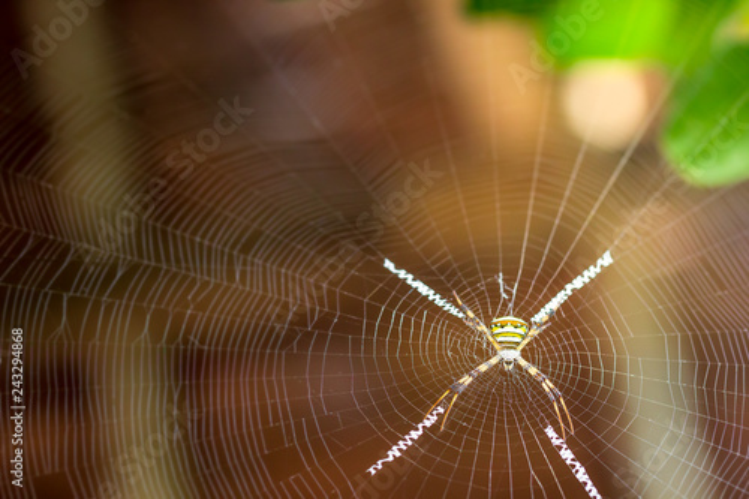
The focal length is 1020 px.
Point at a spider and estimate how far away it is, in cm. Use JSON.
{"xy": [508, 354], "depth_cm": 23.0}
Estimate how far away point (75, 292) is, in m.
0.187
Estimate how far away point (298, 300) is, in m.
0.209
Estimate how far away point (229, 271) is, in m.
0.207
